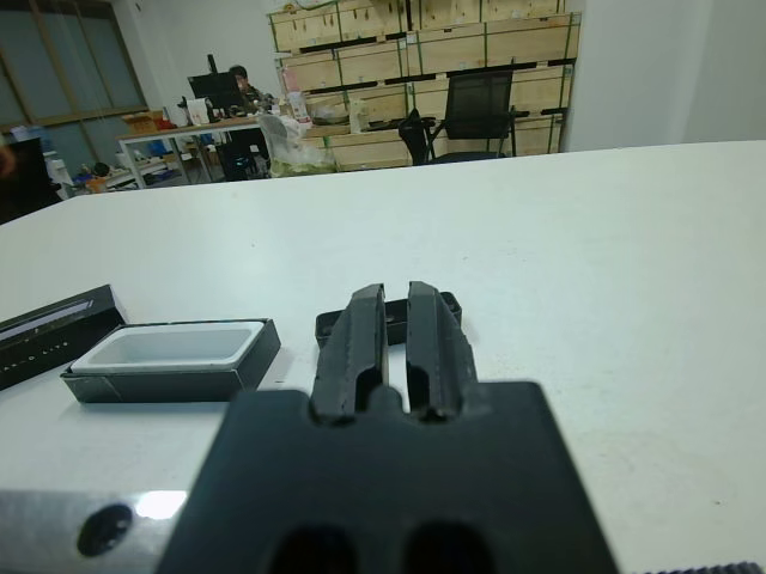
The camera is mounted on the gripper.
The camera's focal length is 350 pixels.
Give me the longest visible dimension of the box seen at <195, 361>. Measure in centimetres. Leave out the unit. 11.5
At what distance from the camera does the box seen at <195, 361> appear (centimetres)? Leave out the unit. 19.9
